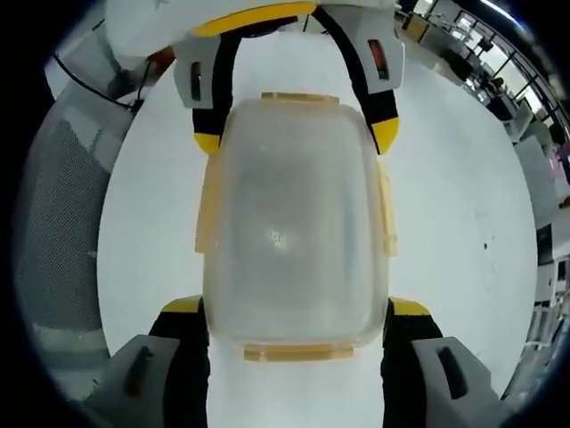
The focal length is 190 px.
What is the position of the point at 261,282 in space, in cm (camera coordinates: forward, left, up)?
(9.9, 1.7, -3.6)

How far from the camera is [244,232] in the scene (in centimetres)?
10.6

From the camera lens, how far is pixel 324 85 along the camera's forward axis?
230 mm

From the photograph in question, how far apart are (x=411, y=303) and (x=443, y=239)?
0.166 metres

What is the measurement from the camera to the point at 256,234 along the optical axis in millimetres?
106

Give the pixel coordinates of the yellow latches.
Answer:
(385,214)

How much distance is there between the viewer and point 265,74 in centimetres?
23.0

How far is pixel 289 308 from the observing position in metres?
0.095

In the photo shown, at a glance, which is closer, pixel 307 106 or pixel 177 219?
pixel 307 106

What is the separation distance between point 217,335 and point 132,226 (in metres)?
0.175

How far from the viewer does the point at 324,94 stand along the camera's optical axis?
22.5 cm

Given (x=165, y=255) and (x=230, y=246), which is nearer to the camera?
(x=230, y=246)

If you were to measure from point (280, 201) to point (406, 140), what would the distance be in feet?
0.729

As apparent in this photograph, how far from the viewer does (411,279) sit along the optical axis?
17.0cm

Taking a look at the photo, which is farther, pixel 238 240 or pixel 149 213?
pixel 149 213

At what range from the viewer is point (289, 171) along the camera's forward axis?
0.114 metres

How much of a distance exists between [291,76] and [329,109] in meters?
0.176

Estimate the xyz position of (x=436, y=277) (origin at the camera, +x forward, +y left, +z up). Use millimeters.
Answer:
(171, -178, -75)
